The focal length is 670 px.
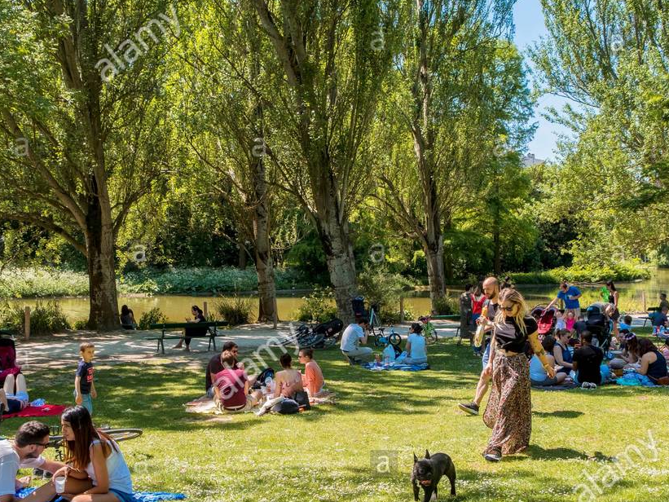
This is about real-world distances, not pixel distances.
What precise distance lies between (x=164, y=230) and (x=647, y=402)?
78.6ft

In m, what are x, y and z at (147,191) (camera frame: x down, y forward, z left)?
(-1.98, 22.57, 6.25)

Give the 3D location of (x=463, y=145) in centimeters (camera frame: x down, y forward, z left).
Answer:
(-405, 2636, -497)

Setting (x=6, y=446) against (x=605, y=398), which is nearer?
(x=6, y=446)

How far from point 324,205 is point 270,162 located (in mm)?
3601

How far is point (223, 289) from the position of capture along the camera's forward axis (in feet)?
154

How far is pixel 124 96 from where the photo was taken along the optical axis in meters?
20.1

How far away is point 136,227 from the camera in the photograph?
84.6 ft

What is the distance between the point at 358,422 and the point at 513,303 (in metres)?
3.14

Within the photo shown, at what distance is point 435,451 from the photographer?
7.60 m

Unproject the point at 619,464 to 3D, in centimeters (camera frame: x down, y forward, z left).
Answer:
(214, 662, -285)

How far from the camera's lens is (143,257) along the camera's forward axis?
2534 centimetres

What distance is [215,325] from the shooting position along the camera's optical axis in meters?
18.3

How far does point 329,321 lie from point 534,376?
27.1 ft

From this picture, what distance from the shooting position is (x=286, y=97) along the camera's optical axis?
671 inches

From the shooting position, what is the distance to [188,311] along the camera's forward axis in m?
34.1

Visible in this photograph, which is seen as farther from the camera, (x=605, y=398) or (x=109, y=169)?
(x=109, y=169)

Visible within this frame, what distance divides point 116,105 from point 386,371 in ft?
40.7

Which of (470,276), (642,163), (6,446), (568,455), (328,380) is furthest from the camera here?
(470,276)

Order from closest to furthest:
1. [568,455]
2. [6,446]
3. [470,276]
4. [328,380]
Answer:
1. [6,446]
2. [568,455]
3. [328,380]
4. [470,276]

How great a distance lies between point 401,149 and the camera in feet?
95.2

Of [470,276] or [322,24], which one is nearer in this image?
[322,24]

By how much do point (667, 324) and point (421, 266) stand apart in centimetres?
2947
